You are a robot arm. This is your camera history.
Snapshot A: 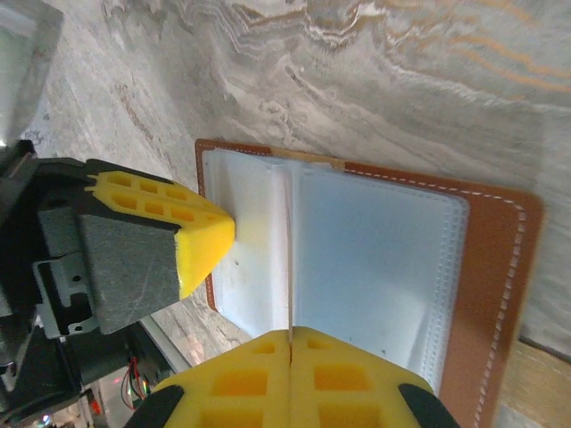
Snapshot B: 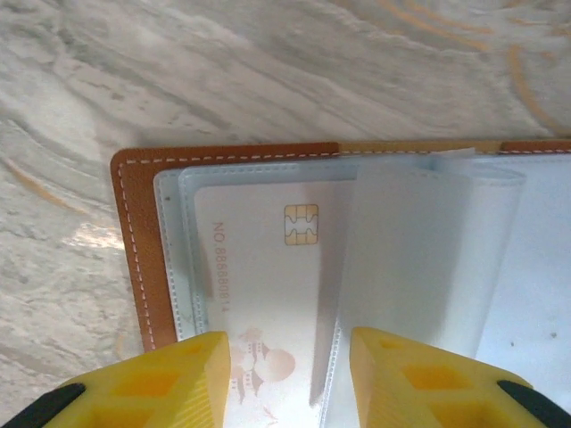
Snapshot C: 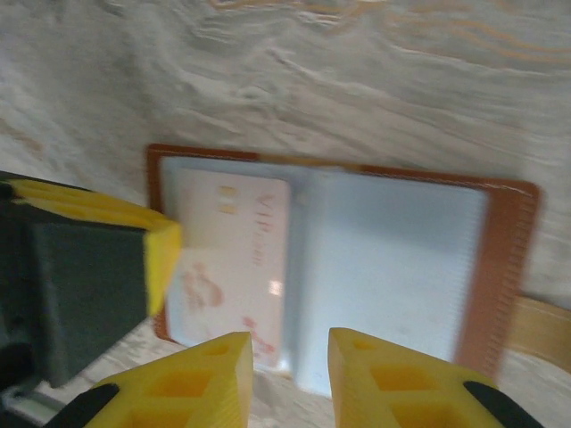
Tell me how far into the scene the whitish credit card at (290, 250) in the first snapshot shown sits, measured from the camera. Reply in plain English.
The whitish credit card at (290, 250) in the first snapshot shown is at a depth of 0.151 m.

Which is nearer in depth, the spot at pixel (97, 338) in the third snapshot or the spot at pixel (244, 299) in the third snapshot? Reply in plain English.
Between the spot at pixel (97, 338) in the third snapshot and the spot at pixel (244, 299) in the third snapshot, the one that comes first in depth is the spot at pixel (97, 338) in the third snapshot.

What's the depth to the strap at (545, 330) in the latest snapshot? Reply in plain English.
The strap at (545, 330) in the latest snapshot is at a depth of 0.124 m.

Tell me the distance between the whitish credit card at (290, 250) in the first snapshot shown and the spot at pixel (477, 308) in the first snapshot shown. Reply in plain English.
The segment joining the whitish credit card at (290, 250) in the first snapshot shown and the spot at pixel (477, 308) in the first snapshot shown has a length of 0.075 m.

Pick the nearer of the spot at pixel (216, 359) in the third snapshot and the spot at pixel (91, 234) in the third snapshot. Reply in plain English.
Between the spot at pixel (216, 359) in the third snapshot and the spot at pixel (91, 234) in the third snapshot, the one more in the foreground is the spot at pixel (216, 359) in the third snapshot.

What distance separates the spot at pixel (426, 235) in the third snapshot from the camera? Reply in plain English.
The spot at pixel (426, 235) in the third snapshot has a depth from the camera of 0.131 m.

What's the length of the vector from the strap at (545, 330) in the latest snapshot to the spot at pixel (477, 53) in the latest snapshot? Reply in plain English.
The 3D distance between the strap at (545, 330) in the latest snapshot and the spot at pixel (477, 53) in the latest snapshot comes to 0.099 m.

